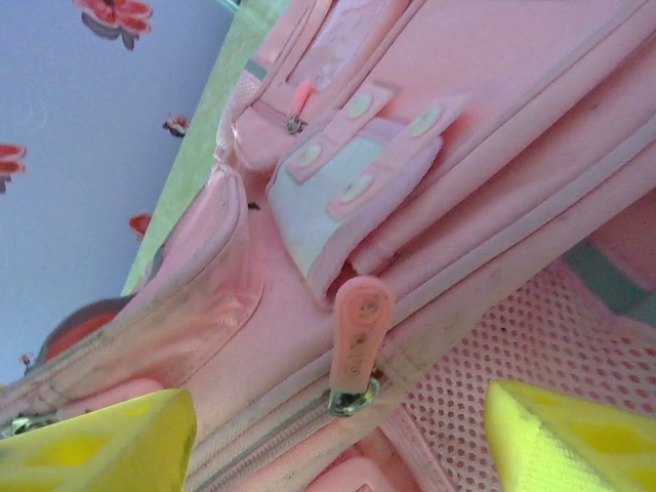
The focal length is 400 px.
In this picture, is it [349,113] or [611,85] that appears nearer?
[611,85]

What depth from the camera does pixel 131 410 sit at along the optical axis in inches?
3.13

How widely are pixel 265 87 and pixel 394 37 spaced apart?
13.8cm

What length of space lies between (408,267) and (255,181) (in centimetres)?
16.3

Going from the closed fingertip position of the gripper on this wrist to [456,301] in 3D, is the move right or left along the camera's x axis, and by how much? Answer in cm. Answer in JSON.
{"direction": "right", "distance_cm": 3.1}

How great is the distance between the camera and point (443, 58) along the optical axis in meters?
0.17

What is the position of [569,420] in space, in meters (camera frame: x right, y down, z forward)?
(0.042, 0.031, 0.070)

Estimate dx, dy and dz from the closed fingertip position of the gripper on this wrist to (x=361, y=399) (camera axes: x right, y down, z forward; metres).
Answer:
(0.006, 0.003, 0.010)

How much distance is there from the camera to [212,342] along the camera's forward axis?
0.14 m

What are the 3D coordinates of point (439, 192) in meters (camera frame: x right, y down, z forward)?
(0.032, -0.016, 0.117)

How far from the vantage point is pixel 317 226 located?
144 mm

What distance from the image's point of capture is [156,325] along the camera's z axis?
12.5 centimetres

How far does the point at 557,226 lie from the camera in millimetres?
99

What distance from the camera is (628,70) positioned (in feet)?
0.35

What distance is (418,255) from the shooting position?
0.12 m

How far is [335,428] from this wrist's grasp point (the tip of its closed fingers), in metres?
0.03

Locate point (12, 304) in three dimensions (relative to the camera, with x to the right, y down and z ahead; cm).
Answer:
(-47.8, 8.8, 59.3)

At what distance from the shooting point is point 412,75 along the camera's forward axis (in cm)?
17.8

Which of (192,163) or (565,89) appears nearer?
(565,89)

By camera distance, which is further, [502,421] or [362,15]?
[362,15]

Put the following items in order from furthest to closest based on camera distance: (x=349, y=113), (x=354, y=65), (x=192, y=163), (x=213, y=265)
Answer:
(x=192, y=163)
(x=354, y=65)
(x=349, y=113)
(x=213, y=265)

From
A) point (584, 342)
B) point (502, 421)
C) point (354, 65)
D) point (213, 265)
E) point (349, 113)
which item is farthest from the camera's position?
point (354, 65)

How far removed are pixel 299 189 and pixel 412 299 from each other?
0.293ft

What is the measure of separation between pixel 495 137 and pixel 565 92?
22mm

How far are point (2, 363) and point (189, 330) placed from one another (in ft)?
2.21

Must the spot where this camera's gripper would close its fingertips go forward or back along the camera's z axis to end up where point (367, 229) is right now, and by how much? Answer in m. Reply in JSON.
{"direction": "forward", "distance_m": 0.030}

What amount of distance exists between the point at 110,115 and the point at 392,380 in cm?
65.4
